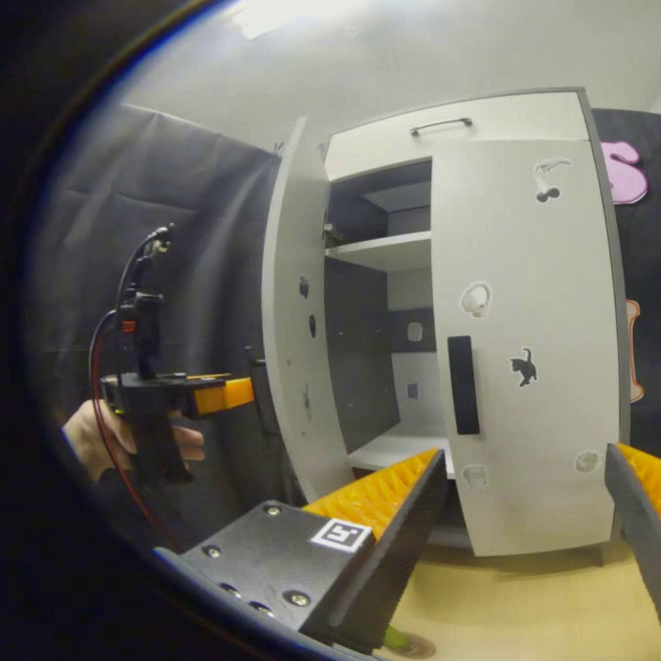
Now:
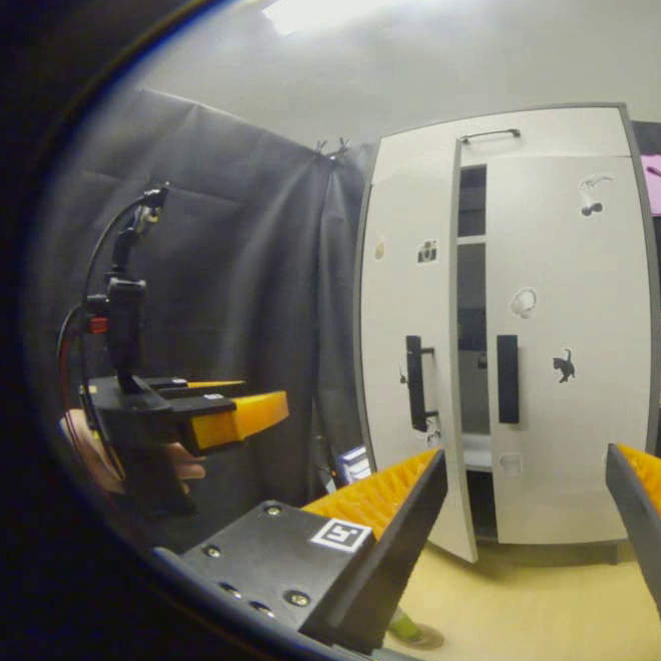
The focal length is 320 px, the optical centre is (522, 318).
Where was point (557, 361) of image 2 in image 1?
[516, 362]
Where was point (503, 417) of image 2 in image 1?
[460, 423]
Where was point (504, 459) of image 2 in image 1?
[467, 471]
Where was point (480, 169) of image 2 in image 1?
[428, 160]
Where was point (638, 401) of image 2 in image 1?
[606, 398]
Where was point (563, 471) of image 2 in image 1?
[532, 476]
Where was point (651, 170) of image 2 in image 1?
[614, 156]
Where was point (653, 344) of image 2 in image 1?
[620, 336]
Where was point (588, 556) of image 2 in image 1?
[573, 560]
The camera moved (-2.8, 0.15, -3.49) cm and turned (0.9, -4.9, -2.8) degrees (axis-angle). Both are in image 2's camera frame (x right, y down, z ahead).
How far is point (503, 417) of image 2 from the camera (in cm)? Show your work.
Same point in image 1: (460, 423)
Lens distortion: too large to triangulate
Depth by eye ≈ 49.7 cm
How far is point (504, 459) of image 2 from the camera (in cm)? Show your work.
Same point in image 1: (467, 471)
Lens distortion: too large to triangulate
Depth by eye ≈ 50.5 cm
